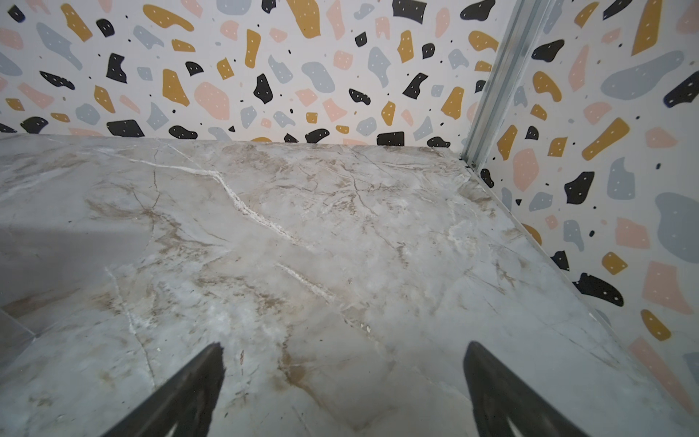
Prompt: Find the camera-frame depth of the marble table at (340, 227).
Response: 296 mm

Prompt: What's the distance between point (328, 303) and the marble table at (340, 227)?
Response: 98 mm

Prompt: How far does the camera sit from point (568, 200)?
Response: 326 mm

